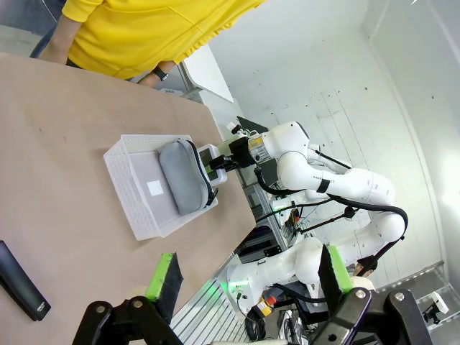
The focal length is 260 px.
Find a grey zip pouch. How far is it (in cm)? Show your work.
Pixel: (183, 176)
Opposite edges: (173, 141), (200, 210)
Apparent span = sqrt((200 - 173)**2 + (210 - 141)**2) = 74 px
Actual span ~ 18.7 cm
Depth = focal length * actual span / apparent span = 260 * 18.7 / 74 = 65.7 cm
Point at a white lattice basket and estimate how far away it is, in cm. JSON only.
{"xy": [136, 198], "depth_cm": 47.6}
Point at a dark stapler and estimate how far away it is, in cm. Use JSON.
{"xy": [21, 284], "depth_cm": 22.5}
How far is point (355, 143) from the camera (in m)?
2.743
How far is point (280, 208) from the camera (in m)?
1.821
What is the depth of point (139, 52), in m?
0.632
